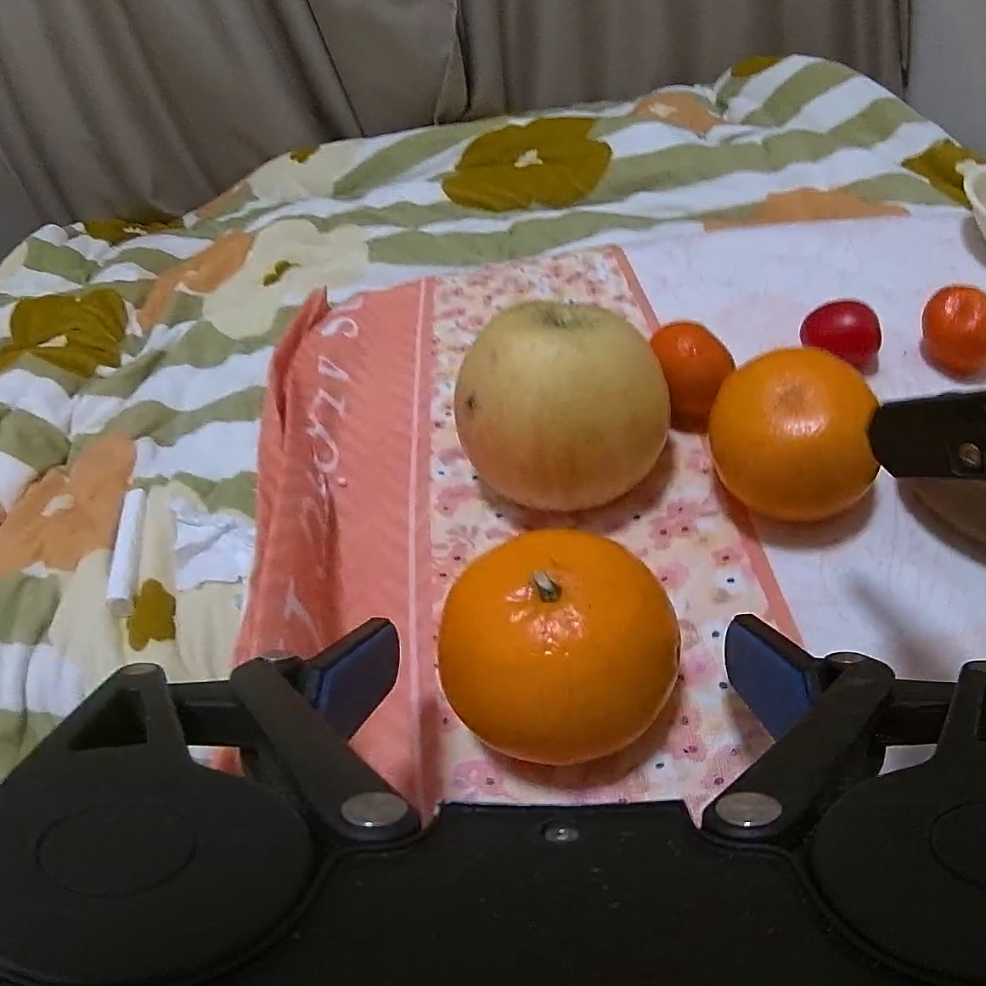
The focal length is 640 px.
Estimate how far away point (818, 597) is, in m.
0.184
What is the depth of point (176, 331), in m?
0.743
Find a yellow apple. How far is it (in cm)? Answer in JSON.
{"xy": [561, 404], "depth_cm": 18.5}
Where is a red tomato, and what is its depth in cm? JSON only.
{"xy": [842, 332], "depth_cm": 23.9}
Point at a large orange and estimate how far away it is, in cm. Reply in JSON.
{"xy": [560, 646], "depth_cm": 12.1}
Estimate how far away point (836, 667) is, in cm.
10.0
